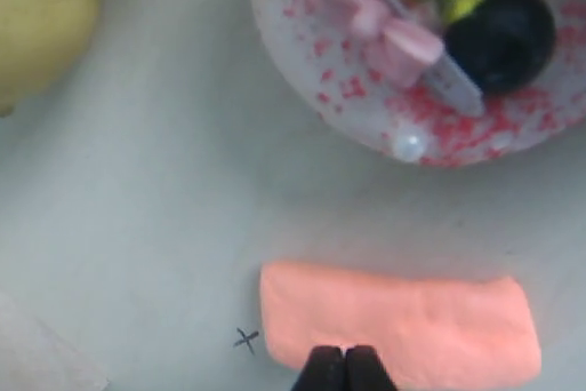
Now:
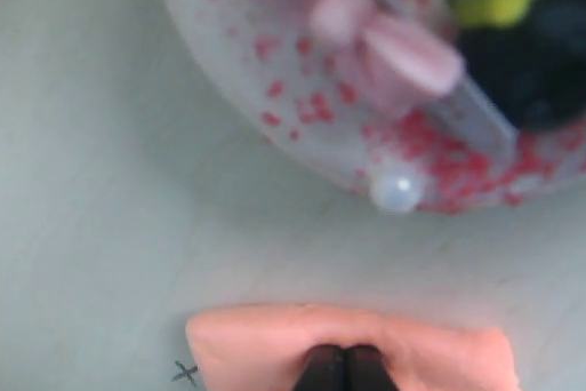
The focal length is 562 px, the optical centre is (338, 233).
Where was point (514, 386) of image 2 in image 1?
[520, 340]
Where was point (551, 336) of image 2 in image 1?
[552, 300]
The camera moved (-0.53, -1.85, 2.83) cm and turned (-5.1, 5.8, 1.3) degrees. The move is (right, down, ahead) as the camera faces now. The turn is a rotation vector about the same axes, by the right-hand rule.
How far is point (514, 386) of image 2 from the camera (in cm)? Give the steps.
Match in image 1: (520, 340)
Lens distortion: small
With the camera's turn undone = (520, 340) rotated by (5.1, -5.8, -1.3) degrees = (459, 283)
Parallax in y = 283 - 386 = -103 px
Pixels from centre = 283 - 233 = 50 px
Depth = (focal length * move down - pixels from centre * move ahead) / parallax = (562 * (-1.85) - 50 * 2.83) / (-103) = (-1039.7 - 141.5) / (-103) = -1181.2 / (-103) = 11.5 cm
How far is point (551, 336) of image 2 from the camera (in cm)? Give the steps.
Match in image 1: (552, 300)
Lens distortion: small
With the camera's turn undone = (552, 300) rotated by (5.1, -5.8, -1.3) degrees = (489, 244)
Parallax in y = 244 - 336 = -92 px
Pixels from centre = 244 - 233 = 11 px
Depth = (focal length * move down - pixels from centre * move ahead) / parallax = (562 * (-1.85) - 11 * 2.83) / (-92) = (-1039.7 - 31.13) / (-92) = -1070.83 / (-92) = 11.6 cm
